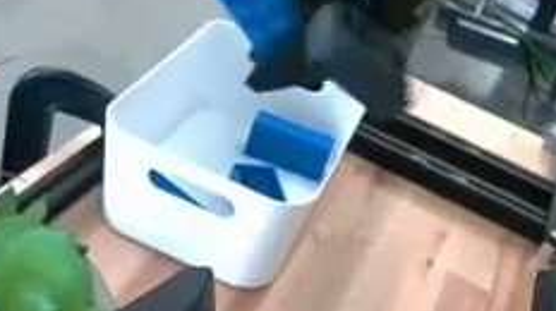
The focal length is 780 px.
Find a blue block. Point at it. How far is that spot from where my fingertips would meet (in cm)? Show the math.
Where the fingertips would meet: pixel (388, 310), depth ~ 11.0 cm
Blue block: pixel (288, 144), depth ~ 58.7 cm
Ahead = object depth - fingertip depth = 58.7 - 11.0 = 47.7 cm
Right of the fingertips ~ -3.1 cm
Down from the fingertips ~ -4.2 cm
Distance = sqrt(ahead**2 + right**2 + down**2) = sqrt(47.7**2 + (-3.1)**2 + (-4.2)**2) = 48.0 cm
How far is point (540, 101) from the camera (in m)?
2.65
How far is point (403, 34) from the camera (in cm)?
40.1
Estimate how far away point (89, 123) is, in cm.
57.0
